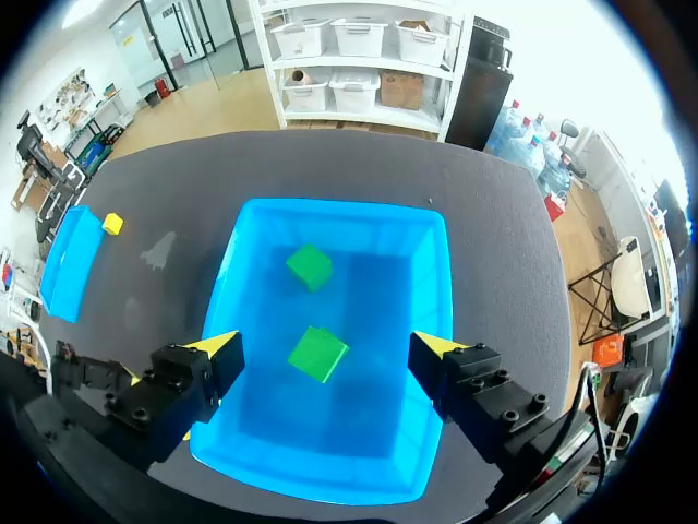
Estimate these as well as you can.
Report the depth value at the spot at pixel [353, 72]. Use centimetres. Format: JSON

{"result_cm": 113.4}

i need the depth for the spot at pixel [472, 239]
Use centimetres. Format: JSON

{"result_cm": 23.6}

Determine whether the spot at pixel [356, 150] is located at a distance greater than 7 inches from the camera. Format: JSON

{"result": true}

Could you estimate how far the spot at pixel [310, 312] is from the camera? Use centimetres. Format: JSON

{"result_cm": 21.0}

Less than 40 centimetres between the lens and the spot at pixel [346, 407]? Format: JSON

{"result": true}

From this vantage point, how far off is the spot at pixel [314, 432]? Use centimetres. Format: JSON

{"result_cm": 16.0}

